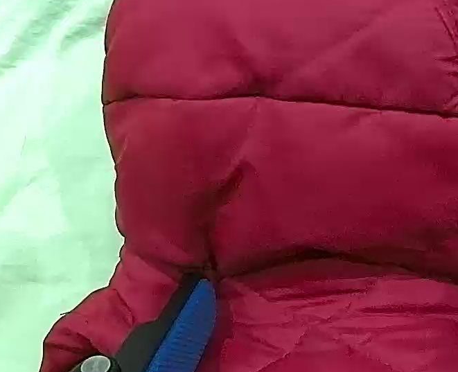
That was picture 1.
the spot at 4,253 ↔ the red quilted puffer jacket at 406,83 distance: 0.162 metres
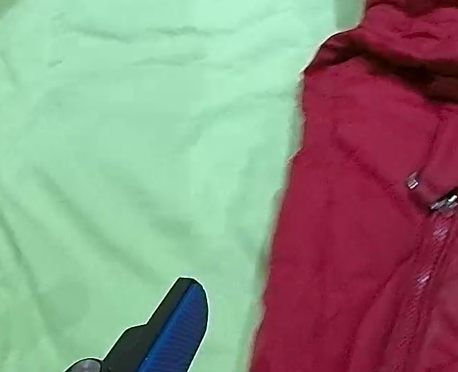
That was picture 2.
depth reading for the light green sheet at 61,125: 0.301 metres
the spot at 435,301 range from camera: 0.193 metres
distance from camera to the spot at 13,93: 0.321 metres
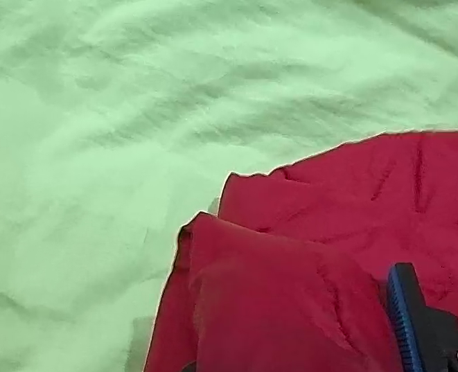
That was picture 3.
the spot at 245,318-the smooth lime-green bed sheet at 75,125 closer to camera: the spot at 245,318
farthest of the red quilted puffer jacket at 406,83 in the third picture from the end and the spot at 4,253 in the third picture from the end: the spot at 4,253 in the third picture from the end
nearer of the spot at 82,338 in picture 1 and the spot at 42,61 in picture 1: the spot at 82,338 in picture 1
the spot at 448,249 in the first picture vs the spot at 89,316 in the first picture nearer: the spot at 448,249 in the first picture
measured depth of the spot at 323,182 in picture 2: 0.225 metres
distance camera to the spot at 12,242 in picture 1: 0.165 metres
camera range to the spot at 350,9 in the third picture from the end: 0.084 metres
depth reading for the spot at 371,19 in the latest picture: 0.275 metres
